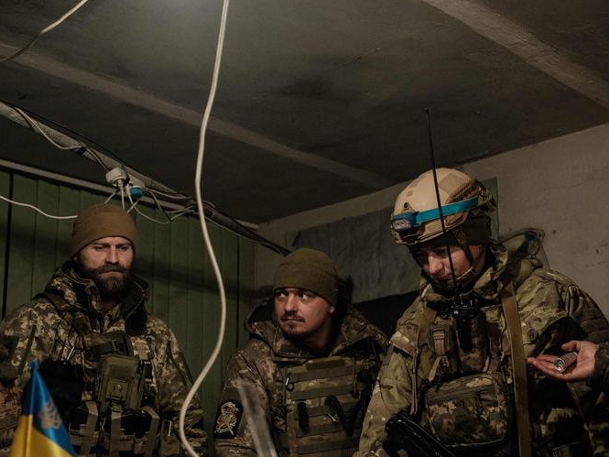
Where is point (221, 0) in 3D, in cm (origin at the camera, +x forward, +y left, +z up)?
(330, 34, 93)

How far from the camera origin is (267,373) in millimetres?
4197

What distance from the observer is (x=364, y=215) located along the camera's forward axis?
5.61 meters

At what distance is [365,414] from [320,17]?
5.89 ft

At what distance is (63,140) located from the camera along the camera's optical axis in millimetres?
4117

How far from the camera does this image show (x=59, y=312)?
3.96 meters

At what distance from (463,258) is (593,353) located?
75 centimetres

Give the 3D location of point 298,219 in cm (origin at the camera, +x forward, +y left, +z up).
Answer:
(604, 5, 7)

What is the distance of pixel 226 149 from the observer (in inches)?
191

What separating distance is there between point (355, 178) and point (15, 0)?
2.64 metres

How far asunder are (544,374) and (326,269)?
1.59 m

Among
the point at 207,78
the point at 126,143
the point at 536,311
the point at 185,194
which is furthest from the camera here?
the point at 185,194

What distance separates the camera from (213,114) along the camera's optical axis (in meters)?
4.38

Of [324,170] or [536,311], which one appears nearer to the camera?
[536,311]

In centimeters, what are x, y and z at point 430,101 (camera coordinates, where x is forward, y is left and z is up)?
(424, -66, 67)

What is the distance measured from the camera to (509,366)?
3.28 meters

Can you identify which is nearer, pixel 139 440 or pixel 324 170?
pixel 139 440

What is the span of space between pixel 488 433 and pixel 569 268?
1.75 m

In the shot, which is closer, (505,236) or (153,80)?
(153,80)

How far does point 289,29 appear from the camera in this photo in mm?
3525

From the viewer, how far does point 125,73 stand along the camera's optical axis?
154 inches

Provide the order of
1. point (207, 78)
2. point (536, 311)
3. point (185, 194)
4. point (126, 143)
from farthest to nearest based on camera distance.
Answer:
point (185, 194)
point (126, 143)
point (207, 78)
point (536, 311)

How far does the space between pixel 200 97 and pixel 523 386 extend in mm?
2173
